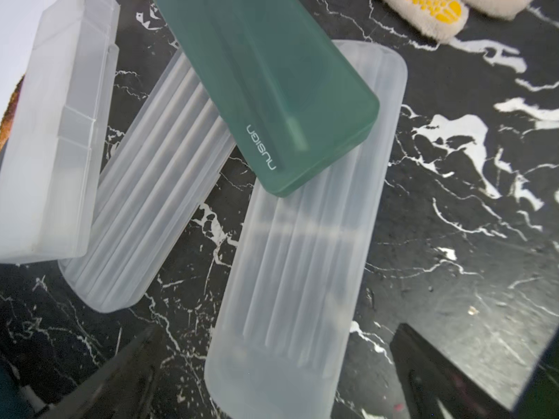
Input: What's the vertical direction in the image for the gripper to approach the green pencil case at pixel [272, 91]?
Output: up
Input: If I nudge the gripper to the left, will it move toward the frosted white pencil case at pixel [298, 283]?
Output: no
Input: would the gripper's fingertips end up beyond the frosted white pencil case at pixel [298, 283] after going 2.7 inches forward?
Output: yes
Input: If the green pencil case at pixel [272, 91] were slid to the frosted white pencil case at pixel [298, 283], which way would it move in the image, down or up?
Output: down
